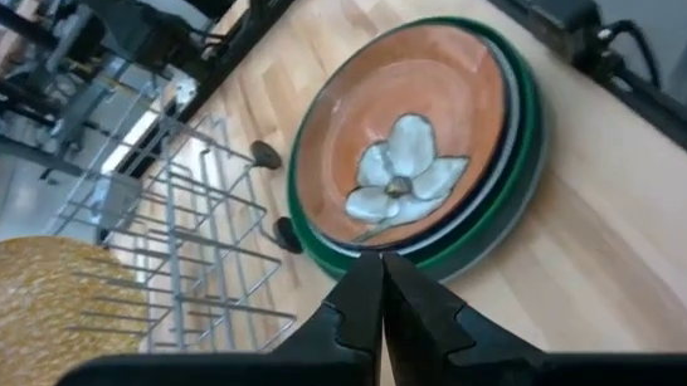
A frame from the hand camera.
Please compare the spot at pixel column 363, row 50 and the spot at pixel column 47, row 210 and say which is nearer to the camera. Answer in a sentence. In the comparison between the spot at pixel column 363, row 50 and the spot at pixel column 47, row 210, the closer to the camera is the spot at pixel column 363, row 50.
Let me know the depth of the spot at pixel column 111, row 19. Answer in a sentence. In this image, the depth of the spot at pixel column 111, row 19 is roughly 60.4 cm.
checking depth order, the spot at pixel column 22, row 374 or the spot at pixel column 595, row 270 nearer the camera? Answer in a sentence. Weighing the spot at pixel column 22, row 374 against the spot at pixel column 595, row 270 for camera distance, the nearer is the spot at pixel column 595, row 270.
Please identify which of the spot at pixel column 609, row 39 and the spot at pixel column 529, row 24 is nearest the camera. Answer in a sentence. Between the spot at pixel column 609, row 39 and the spot at pixel column 529, row 24, the one closer to the camera is the spot at pixel column 609, row 39.
